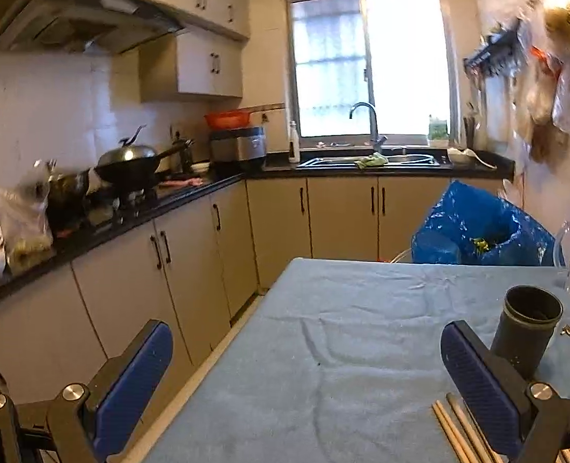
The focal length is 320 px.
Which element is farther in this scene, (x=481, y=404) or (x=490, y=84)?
(x=490, y=84)

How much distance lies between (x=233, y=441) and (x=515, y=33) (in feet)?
4.765

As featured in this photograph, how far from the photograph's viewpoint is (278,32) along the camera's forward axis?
192.1 cm

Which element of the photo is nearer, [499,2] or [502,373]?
[502,373]

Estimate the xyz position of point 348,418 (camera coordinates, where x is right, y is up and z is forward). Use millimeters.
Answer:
(65, -203, 300)

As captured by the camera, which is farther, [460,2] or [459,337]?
[460,2]

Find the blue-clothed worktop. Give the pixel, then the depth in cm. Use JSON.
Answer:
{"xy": [335, 429], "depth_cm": 28.6}

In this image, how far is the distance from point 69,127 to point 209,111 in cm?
116.7

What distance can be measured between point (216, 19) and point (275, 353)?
1.876 metres

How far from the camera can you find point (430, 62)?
1751 millimetres

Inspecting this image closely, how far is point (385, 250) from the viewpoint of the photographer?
1.607 m

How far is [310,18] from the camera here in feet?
6.385

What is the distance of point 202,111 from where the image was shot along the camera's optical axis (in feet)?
6.913

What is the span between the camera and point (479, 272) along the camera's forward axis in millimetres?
564

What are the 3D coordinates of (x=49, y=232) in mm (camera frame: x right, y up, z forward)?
(-713, -5, 772)

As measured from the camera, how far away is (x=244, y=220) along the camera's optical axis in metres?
1.773

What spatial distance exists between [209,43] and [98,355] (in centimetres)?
175.4

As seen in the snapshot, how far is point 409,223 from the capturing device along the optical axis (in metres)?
1.518
